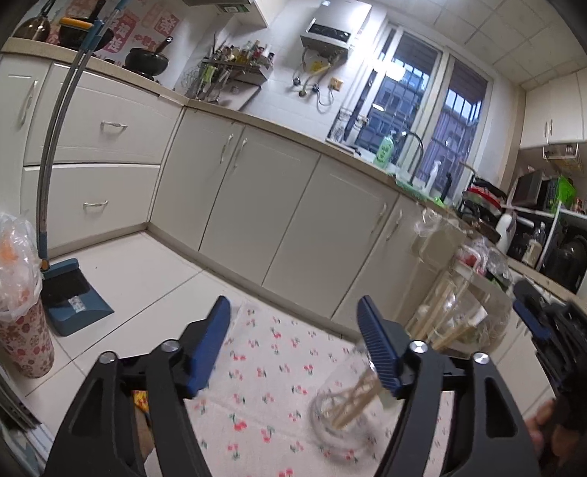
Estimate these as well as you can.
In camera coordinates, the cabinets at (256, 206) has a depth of 1085 mm.
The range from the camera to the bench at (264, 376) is 236 mm.
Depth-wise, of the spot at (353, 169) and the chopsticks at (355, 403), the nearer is the chopsticks at (355, 403).
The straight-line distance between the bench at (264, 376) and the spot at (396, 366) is 216 mm.
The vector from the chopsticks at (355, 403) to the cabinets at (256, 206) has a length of 980 mm.
